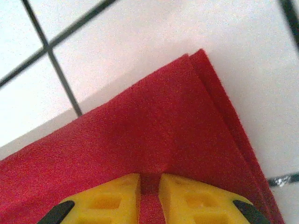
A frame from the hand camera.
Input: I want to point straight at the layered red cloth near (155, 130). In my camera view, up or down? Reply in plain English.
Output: That's a move up.
